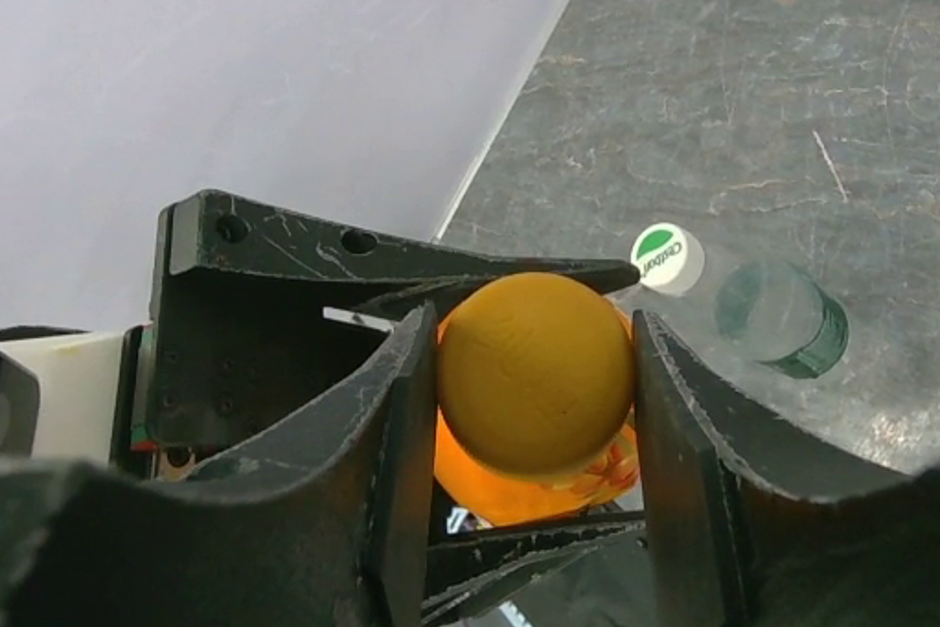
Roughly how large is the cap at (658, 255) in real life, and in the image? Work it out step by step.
Actual size ~ 3.5 cm
Endpoints: (633, 245), (702, 272)
Size in pixels = sqrt((702 - 633)**2 + (272 - 245)**2) = 74 px
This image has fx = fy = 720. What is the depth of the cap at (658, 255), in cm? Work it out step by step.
Depth = focal length * actual size / size in pixels = 720 * 3.5 / 74 = 34.1 cm
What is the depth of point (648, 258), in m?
0.342
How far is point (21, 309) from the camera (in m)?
0.640
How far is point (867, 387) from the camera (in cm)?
47.7
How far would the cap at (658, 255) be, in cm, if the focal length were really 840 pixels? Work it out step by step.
Depth = focal length * actual size / size in pixels = 840 * 3.5 / 74 = 39.7 cm
